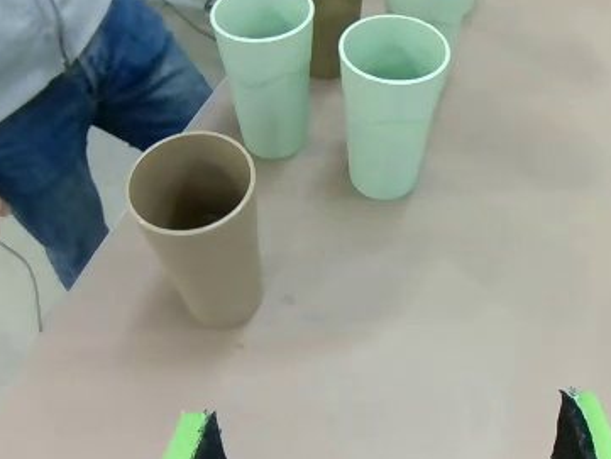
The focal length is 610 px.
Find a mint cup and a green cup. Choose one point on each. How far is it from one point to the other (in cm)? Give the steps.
Mint cup: at (439, 4), depth ≈ 54.8 cm
Green cup: at (263, 21), depth ≈ 54.3 cm
Gap across the image ≈ 16.6 cm
Depth gap = 54.8 − 54.3 = 0.5 cm
Total distance = √(gap across the image² + depth gap²) = √(16.6² + 0.5²) = 16.6 cm
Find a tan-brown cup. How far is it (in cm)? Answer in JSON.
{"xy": [192, 188], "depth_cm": 45.2}
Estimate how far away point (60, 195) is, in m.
0.86
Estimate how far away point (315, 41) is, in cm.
63.5
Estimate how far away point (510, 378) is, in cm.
48.7
